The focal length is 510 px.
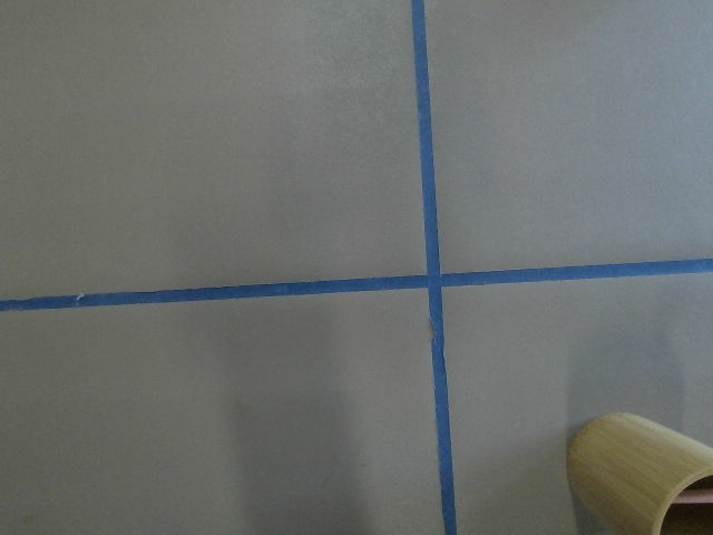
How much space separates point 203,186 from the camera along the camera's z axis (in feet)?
1.369

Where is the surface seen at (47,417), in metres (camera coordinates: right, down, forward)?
(-0.250, 0.122, 0.413)

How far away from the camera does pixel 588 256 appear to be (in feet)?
1.306

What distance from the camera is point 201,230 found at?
41.5cm

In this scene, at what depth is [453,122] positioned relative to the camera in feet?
1.345

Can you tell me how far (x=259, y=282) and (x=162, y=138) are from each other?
0.470ft

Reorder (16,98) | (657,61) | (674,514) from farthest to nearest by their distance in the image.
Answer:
1. (16,98)
2. (657,61)
3. (674,514)

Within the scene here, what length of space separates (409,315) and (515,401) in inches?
4.08

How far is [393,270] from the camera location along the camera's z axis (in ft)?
1.330

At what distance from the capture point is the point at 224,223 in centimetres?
41.5

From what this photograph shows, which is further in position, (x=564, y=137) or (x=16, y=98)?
(x=16, y=98)

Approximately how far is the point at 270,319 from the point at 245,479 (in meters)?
0.126

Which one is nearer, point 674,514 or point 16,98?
point 674,514

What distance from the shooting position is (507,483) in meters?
0.392

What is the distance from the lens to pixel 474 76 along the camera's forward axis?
0.411 m

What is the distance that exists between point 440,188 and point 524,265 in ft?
0.290

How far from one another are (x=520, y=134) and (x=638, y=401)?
0.224m

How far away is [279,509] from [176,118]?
32.3cm

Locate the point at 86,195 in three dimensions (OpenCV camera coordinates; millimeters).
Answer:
(-223, -58, 422)

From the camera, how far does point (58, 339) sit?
1.367ft

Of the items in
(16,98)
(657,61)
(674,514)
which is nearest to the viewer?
(674,514)

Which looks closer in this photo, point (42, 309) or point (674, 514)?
point (674, 514)

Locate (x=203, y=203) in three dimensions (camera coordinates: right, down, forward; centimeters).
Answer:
(-12.5, -5.0, 41.6)
